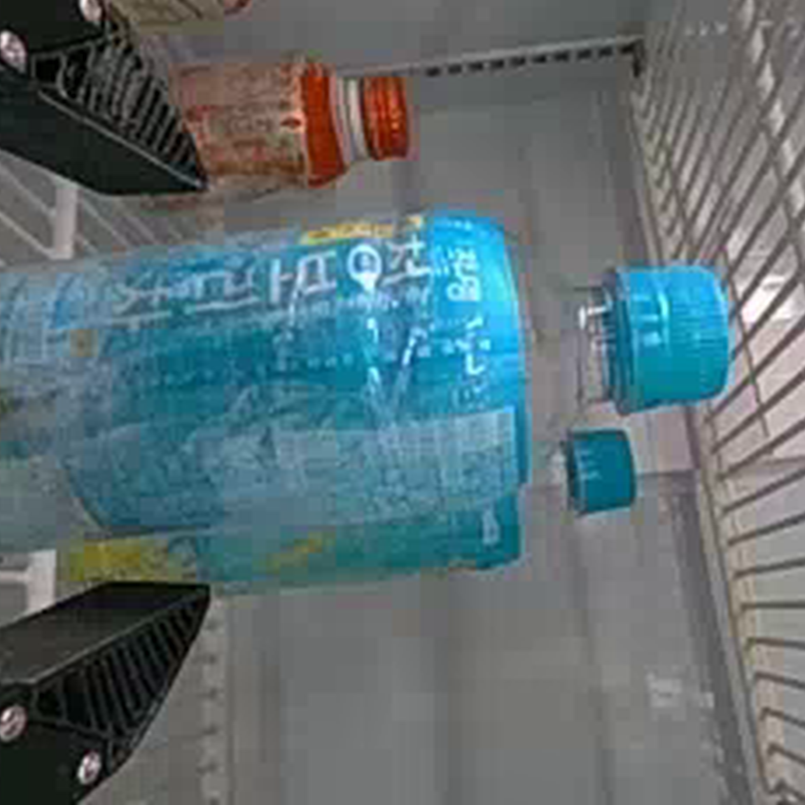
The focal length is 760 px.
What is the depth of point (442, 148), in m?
0.505
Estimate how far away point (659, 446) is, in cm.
44.1
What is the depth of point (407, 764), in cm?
40.5
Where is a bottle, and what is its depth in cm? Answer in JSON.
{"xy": [278, 379], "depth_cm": 13.8}
